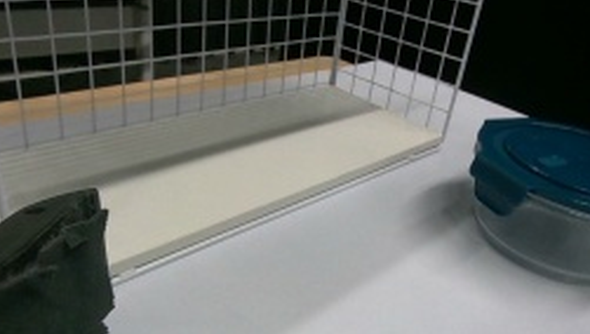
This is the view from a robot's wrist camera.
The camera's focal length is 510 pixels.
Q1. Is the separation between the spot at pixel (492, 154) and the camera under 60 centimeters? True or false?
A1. true

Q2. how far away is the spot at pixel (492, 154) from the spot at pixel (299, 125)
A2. approx. 189 millimeters

